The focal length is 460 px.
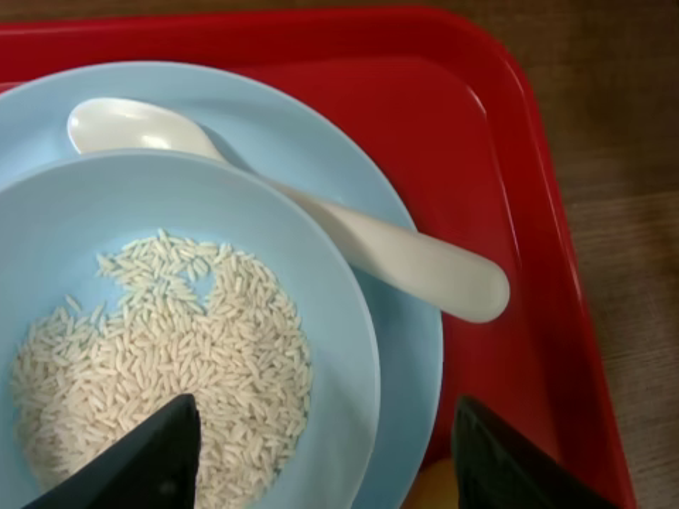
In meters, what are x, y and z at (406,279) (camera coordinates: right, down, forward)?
(0.022, 0.008, 0.150)

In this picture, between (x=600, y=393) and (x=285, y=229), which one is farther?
(x=600, y=393)

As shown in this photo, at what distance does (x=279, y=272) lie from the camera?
0.503 feet

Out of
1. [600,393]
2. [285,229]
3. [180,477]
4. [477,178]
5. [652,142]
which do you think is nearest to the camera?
[180,477]

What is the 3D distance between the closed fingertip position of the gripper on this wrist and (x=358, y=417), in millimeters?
45

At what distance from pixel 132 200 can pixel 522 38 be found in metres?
0.188

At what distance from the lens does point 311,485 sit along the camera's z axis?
144 millimetres

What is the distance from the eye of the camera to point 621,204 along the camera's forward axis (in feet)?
0.695

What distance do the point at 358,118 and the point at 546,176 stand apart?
0.079m

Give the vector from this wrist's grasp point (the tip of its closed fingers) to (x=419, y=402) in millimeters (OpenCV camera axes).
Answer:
(29, 15, 57)

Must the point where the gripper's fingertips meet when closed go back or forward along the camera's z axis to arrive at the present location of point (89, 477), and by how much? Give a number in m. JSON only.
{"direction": "back", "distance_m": 0.034}

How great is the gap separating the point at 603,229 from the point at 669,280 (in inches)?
1.56

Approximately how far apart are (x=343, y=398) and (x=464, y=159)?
11.2 cm

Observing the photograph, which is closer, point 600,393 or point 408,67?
point 600,393

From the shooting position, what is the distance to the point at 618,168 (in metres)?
0.215

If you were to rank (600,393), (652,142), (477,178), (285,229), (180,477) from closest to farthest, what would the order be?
1. (180,477)
2. (285,229)
3. (600,393)
4. (477,178)
5. (652,142)

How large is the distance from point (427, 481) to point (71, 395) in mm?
124

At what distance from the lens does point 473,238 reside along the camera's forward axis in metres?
0.190

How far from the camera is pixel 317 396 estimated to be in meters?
0.155

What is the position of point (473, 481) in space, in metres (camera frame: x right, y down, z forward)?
(0.024, 0.041, 0.083)

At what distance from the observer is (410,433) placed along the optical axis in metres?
0.151

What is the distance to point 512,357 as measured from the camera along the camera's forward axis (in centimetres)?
18.6

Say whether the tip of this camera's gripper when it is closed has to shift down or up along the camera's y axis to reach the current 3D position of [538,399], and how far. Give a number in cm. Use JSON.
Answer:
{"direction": "down", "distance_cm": 2.4}

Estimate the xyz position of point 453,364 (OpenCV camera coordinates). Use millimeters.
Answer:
(44, 43, 180)

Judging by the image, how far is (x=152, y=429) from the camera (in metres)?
0.075

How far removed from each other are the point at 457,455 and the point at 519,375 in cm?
10.6

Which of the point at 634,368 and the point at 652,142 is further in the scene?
the point at 652,142
